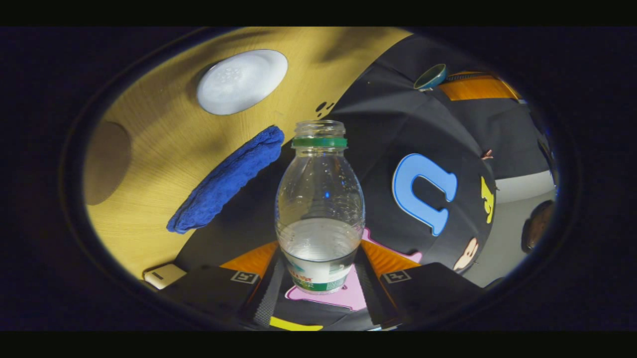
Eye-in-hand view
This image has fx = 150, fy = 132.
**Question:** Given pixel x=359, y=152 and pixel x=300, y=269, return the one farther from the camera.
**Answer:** Pixel x=359, y=152.

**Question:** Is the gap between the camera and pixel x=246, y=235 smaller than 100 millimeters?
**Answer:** No.

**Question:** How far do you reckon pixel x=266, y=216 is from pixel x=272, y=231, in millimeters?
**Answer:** Approximately 53 millimeters.

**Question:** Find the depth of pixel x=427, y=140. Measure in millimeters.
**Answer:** Approximately 435 millimeters.

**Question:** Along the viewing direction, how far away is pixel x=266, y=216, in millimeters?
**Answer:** Approximately 395 millimeters.

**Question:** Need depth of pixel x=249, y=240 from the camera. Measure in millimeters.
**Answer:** Approximately 358 millimeters.

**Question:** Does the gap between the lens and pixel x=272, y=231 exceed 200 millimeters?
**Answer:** Yes.

